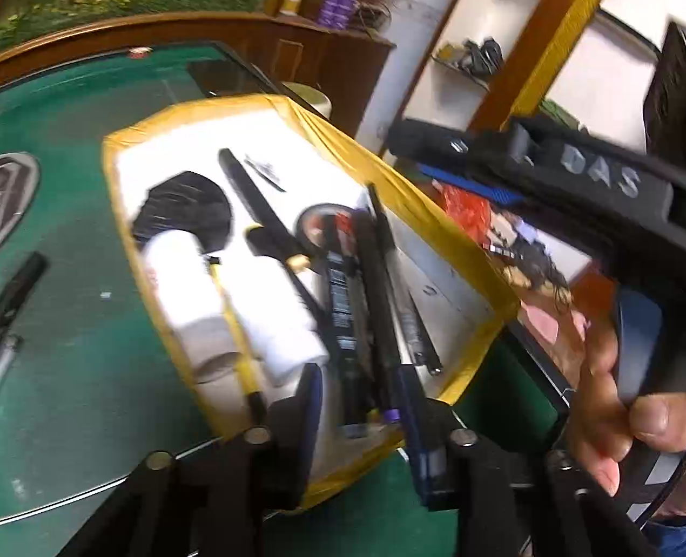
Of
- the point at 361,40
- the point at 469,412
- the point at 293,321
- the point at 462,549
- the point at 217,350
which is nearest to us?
the point at 462,549

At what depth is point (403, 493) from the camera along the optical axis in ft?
0.49

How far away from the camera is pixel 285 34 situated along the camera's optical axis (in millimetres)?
1094

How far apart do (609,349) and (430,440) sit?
0.08 metres

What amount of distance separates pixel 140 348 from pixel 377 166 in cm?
21.4

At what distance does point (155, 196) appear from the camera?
0.605 feet

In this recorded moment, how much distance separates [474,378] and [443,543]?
0.12 meters

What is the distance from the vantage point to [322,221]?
218 mm

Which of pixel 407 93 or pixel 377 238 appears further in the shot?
pixel 407 93

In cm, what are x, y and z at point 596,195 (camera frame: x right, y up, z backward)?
(5.9, 2.0, -5.9)

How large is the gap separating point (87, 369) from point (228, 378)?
0.274 ft

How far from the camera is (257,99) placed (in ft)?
0.92

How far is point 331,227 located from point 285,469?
0.538 feet

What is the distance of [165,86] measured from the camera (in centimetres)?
35.5

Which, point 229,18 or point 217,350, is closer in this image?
point 217,350

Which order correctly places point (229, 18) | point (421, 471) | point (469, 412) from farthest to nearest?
1. point (229, 18)
2. point (469, 412)
3. point (421, 471)

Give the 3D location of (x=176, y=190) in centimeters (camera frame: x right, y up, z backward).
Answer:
(-11.0, 5.8, -19.3)

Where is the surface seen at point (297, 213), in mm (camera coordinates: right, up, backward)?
(-34, 48, -243)

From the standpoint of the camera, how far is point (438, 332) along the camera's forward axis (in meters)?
0.21

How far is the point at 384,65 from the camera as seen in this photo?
4.522 ft

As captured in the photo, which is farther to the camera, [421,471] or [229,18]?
[229,18]

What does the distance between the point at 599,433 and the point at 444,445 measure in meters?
0.07

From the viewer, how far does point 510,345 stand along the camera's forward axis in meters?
0.24
